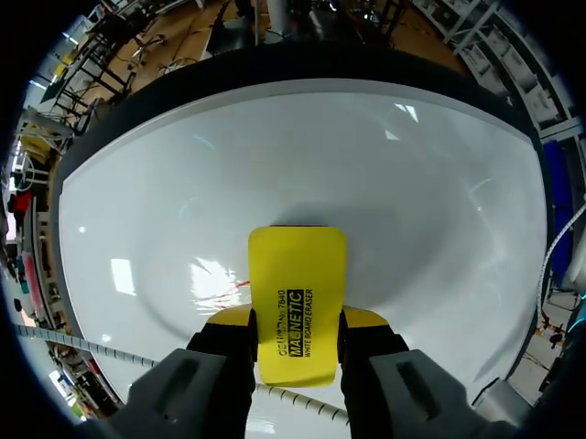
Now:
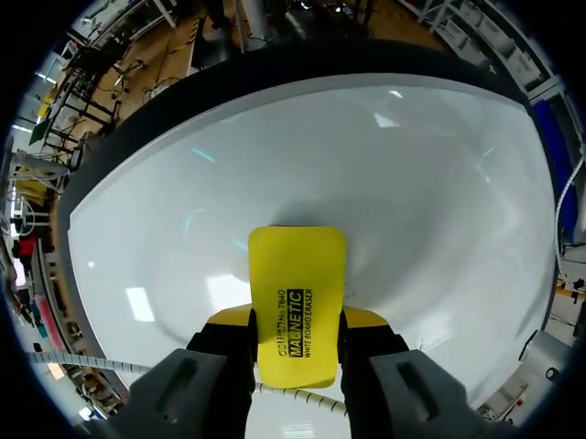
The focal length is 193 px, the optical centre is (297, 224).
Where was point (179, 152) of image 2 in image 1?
[176, 134]
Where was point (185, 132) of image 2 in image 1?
[185, 115]
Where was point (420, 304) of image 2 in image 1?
hidden
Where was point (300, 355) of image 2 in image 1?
moved
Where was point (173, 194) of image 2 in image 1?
[164, 172]
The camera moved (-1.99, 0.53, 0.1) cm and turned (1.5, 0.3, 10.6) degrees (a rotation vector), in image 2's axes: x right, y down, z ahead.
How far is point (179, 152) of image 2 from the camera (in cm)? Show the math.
In image 1: (176, 134)
Lens distortion: too large to triangulate
Depth by eye ≈ 12.9 cm
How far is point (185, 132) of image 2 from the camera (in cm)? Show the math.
In image 1: (185, 115)
Lens distortion: too large to triangulate
Depth by eye ≈ 12.9 cm
